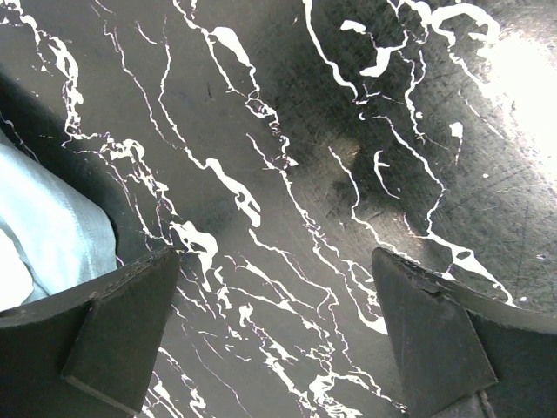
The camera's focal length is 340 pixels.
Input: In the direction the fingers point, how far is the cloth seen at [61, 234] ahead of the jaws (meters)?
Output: 0.070
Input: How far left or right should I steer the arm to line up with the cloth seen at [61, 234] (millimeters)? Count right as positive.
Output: -165
